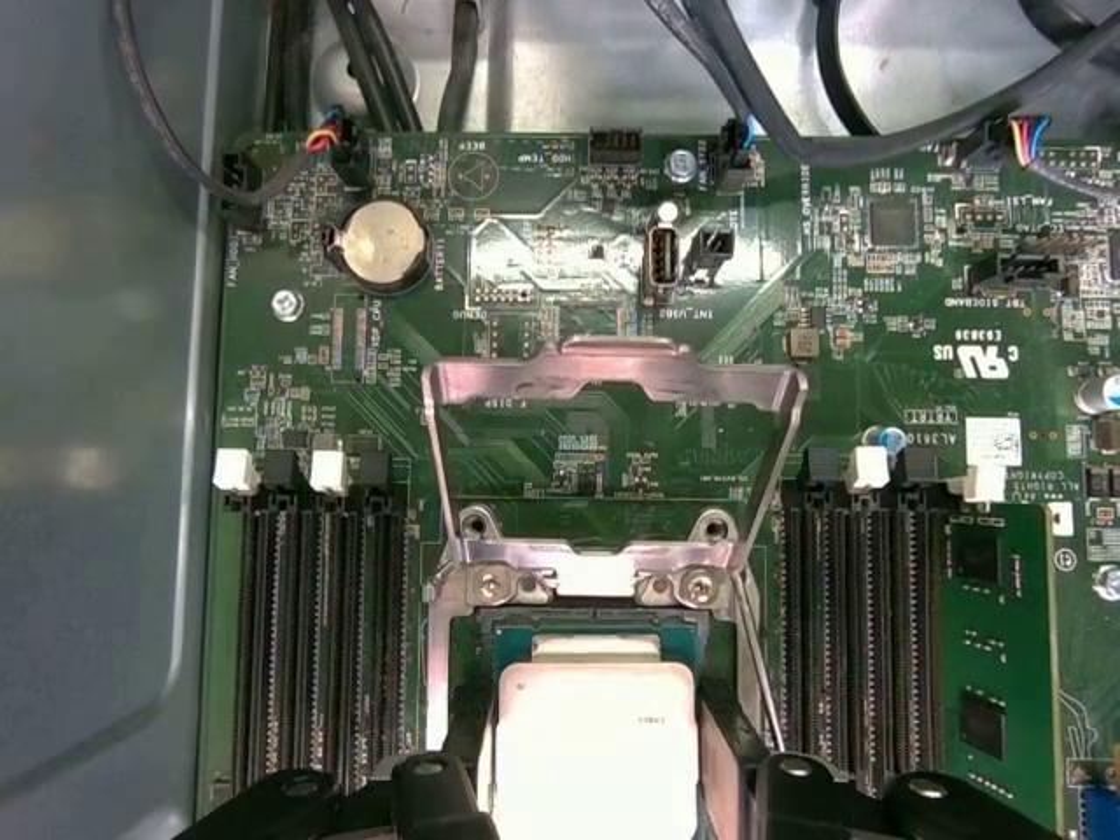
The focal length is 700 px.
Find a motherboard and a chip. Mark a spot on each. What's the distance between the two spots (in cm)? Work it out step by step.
Motherboard: pixel (935, 550), depth: about 15.4 cm
Chip: pixel (893, 214), depth: about 16.7 cm
Offset across the image: about 7.9 cm
Depth offset = 16.7 - 15.4 = 1.3 cm
Total distance = sqrt(offset across the image^2 + depth offset^2) = sqrt(7.9^2 + 1.3^2) = 8.0 cm
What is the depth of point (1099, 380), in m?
0.158
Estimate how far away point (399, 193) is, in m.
0.169
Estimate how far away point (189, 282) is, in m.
0.157
